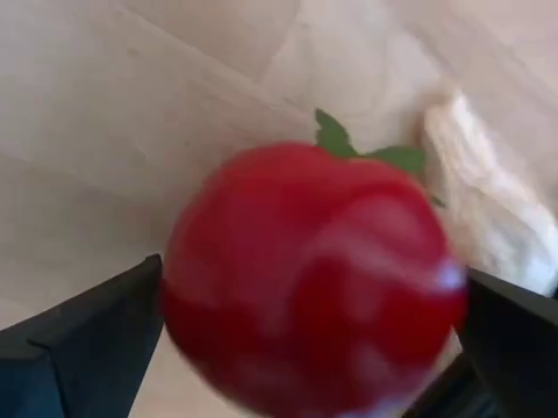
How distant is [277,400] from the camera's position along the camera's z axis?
0.080 metres

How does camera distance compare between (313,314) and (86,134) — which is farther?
(86,134)

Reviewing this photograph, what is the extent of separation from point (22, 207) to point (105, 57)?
4.9cm

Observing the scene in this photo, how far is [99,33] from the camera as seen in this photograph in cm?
9.1

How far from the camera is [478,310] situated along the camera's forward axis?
9.2 centimetres

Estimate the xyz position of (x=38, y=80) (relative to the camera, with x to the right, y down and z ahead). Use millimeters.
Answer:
(-60, -32, 92)

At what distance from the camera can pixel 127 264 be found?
12.1 cm

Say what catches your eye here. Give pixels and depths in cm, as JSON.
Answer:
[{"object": "red tomato", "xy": [310, 279], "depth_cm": 7.3}, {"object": "white garlic bulb", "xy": [491, 197], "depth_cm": 11.5}]

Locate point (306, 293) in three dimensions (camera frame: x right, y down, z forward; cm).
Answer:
(0.5, 1.6, 7.3)

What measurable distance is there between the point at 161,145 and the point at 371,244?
0.066 meters

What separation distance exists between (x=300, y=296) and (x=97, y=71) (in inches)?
2.96

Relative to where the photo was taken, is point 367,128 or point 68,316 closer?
point 68,316

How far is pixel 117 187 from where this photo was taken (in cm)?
10.9

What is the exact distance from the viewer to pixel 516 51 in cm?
12.1

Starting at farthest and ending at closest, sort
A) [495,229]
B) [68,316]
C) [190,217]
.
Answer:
[495,229]
[190,217]
[68,316]

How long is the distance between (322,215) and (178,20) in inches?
2.45

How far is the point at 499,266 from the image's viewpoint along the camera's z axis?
0.116 meters

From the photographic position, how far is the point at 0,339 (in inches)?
2.35
